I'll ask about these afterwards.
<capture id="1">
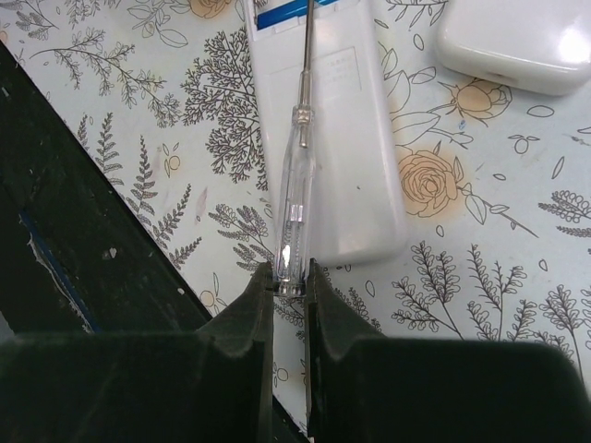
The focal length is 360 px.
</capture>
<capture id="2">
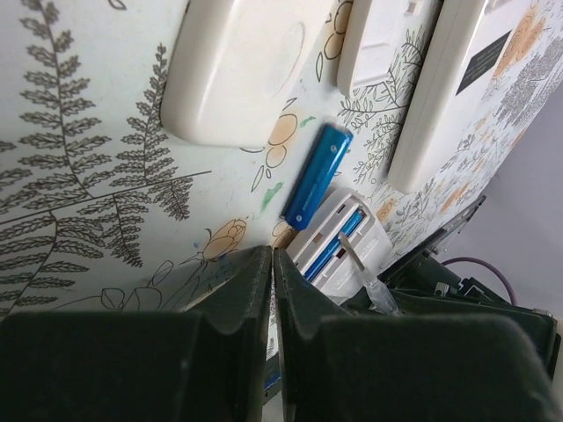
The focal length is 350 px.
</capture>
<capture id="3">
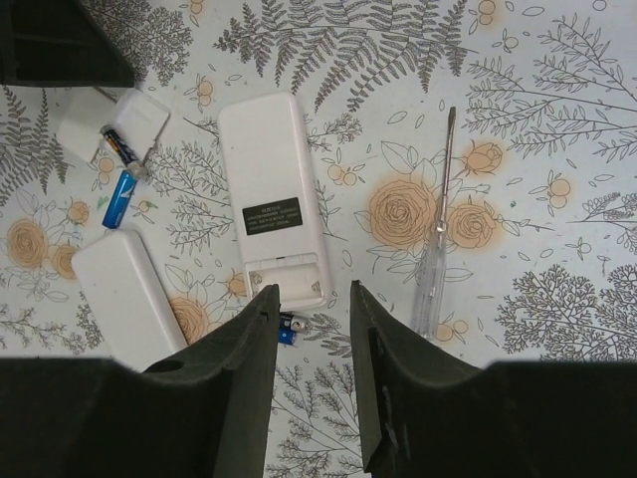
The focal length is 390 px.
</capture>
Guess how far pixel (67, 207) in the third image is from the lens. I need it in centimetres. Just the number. 29.4
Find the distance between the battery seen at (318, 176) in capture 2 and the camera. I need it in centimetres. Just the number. 13.0
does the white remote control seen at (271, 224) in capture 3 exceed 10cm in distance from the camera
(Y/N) Y
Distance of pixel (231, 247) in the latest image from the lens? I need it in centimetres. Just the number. 26.6
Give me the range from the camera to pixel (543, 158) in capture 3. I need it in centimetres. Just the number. 21.8
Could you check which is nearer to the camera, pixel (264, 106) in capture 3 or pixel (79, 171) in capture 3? pixel (264, 106) in capture 3
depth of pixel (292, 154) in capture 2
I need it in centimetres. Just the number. 12.2
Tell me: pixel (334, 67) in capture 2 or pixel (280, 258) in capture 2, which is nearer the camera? pixel (334, 67) in capture 2
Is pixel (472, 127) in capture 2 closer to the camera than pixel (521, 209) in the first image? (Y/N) N
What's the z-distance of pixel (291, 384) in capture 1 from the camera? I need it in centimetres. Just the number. 16.5
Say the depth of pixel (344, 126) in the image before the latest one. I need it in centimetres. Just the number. 13.6
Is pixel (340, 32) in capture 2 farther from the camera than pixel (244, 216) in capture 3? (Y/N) N
